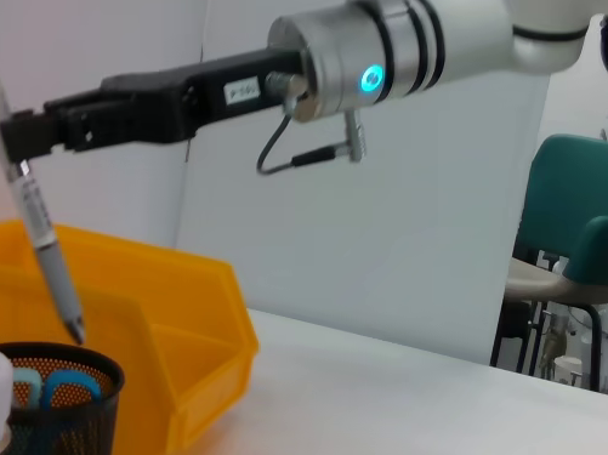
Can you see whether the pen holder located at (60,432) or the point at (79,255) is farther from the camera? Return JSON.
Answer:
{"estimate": "point at (79,255)"}
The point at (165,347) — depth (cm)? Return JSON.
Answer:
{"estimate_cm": 58.9}
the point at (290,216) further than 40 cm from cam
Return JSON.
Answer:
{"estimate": true}
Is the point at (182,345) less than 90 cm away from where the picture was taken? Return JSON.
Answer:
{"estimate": true}
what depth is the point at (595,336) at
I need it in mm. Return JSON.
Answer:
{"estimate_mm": 1557}
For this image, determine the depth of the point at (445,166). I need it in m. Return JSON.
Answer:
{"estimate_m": 0.836}
